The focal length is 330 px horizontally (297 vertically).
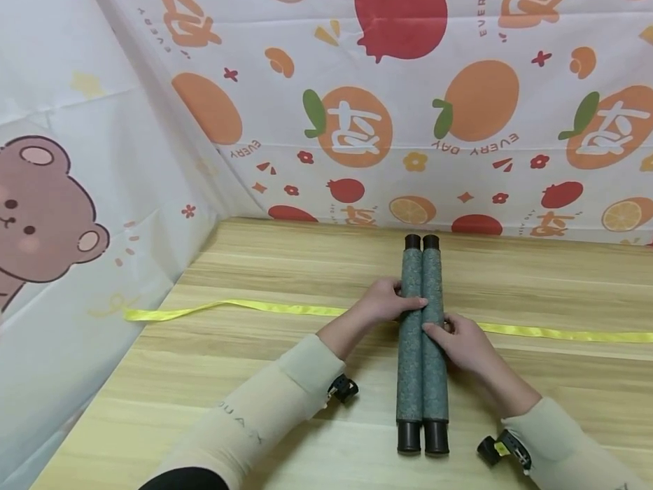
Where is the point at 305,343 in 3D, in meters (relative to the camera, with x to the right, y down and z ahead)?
(-0.025, 0.139, 0.432)

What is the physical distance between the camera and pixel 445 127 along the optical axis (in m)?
0.501

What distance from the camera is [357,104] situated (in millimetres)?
502

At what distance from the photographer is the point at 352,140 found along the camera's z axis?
21.85 inches

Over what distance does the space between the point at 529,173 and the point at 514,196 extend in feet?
0.220

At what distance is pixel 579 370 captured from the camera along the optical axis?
1.535 ft

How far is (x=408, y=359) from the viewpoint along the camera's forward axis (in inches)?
18.42

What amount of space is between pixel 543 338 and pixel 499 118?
41.4 centimetres

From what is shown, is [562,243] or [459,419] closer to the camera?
[459,419]

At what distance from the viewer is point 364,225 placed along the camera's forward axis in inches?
29.62

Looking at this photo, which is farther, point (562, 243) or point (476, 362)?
point (562, 243)

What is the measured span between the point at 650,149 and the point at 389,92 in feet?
1.491

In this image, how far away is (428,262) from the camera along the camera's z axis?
0.562 m

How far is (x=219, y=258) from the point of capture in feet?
2.319

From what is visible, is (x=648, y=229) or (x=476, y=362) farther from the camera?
(x=648, y=229)

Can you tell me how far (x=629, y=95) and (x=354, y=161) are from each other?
43.5cm

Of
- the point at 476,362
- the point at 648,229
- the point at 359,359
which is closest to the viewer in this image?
the point at 476,362

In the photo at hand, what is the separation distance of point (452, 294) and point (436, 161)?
0.902 feet

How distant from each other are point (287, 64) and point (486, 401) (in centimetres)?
59.8

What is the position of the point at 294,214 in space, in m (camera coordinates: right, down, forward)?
(-0.069, -0.076, 0.770)

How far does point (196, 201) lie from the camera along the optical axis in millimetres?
664

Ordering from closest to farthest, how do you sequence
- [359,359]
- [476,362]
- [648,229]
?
[476,362] < [359,359] < [648,229]

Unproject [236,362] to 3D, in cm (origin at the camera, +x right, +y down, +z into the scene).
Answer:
(-13.7, 20.2, 54.9)
